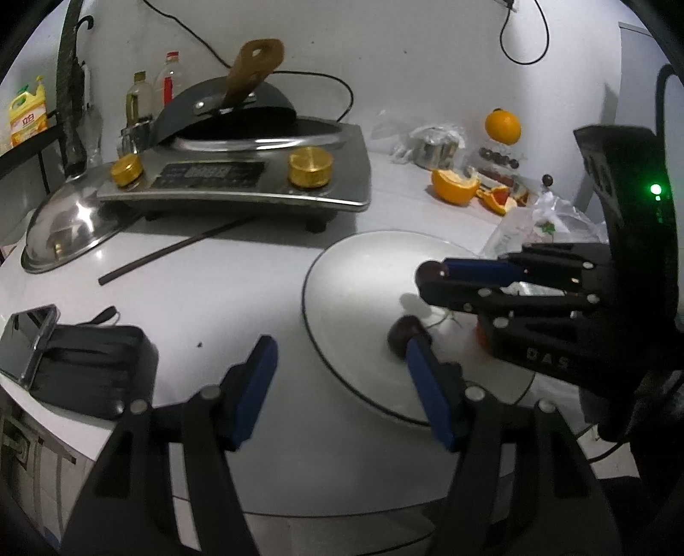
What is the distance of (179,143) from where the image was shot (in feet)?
0.883

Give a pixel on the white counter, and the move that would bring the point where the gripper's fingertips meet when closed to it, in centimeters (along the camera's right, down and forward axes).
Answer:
[214, 308], offset (-10.0, -0.9, 6.0)

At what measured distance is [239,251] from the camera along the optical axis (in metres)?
0.249

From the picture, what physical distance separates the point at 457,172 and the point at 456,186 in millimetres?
305

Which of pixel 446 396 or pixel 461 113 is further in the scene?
pixel 461 113

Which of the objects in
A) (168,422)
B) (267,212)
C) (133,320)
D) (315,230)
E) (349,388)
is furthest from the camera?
(315,230)

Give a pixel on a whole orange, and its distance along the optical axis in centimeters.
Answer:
(503, 126), 45.4 centimeters

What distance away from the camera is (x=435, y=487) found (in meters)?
0.106

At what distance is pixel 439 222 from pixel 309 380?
29.3cm

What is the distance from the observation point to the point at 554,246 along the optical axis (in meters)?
0.140

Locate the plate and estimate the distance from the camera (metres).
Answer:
[342, 274], 0.212 metres

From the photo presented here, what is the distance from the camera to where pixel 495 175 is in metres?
0.540

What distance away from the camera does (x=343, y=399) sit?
0.149 m

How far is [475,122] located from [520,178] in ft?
0.816

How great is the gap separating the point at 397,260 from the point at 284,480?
0.200 metres

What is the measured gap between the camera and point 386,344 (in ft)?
0.575

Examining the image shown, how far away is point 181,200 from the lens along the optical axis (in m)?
0.215

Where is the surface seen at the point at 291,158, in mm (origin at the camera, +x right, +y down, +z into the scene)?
(-42, -100, 205)

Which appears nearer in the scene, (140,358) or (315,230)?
(140,358)

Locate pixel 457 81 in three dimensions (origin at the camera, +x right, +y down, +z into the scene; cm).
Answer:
(31.0, -51.6, 50.1)
